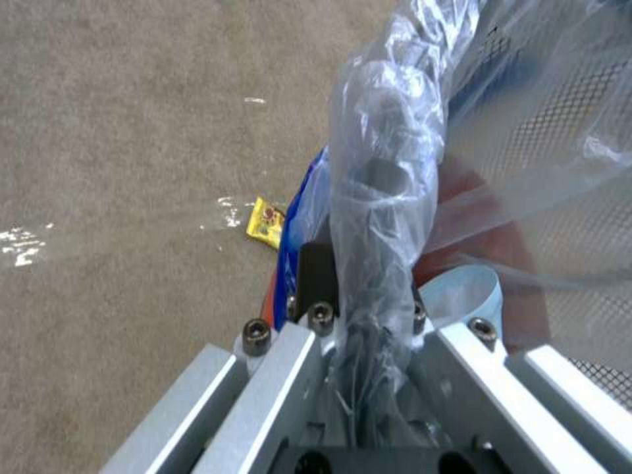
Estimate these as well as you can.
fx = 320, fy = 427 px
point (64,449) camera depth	35.5 centimeters
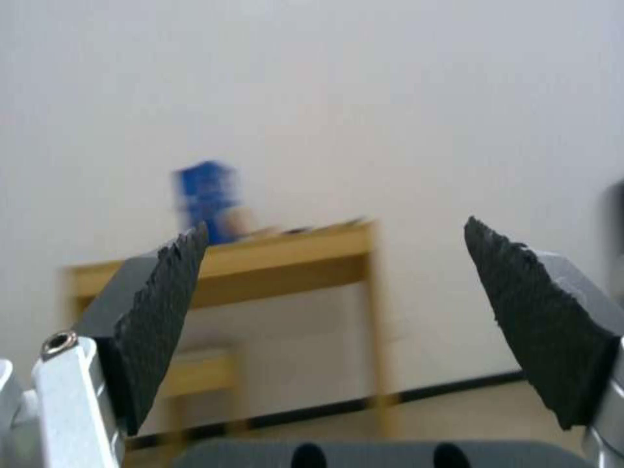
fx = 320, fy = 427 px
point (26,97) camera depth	178.6 centimeters
